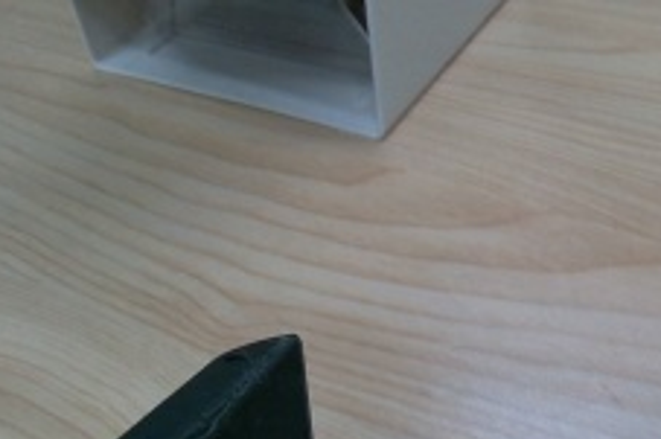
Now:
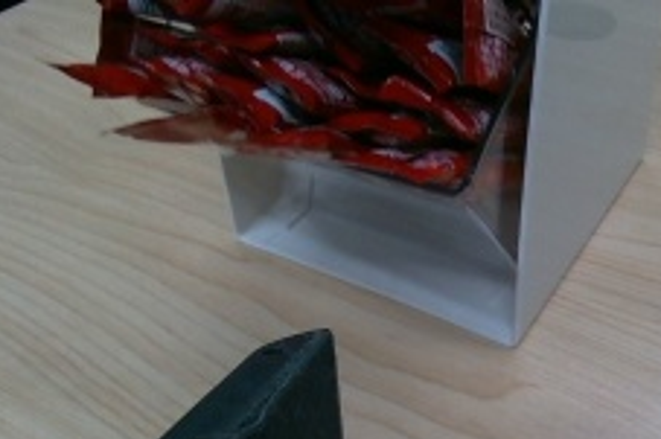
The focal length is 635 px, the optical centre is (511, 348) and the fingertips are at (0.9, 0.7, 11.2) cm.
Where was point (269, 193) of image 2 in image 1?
[131, 22]
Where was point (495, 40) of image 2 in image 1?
out of view
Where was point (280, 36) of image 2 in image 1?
out of view
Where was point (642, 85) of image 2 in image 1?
out of view
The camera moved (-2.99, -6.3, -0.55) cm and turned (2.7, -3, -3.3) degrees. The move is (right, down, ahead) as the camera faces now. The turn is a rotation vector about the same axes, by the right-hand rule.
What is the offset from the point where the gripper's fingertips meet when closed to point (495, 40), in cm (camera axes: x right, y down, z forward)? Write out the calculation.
In image 1: out of view, so can't triangulate
Estimated depth ≈ 15.8 cm
Right of the camera = (x - centre x) × depth / focal length = (495 - 511) × 15.8 / 635 = -0.4 cm
Down from the camera = (y - centre y) × depth / focal length = (40 - 348) × 15.8 / 635 = -7.7 cm
From the fingertips = (right, down, depth) - fingertips = (-0.4, -7.7, 15.8) - (0.9, 0.7, 11.2) = (-1.3, -8.4, 4.6) cm
Is that point where the fingertips would close? no
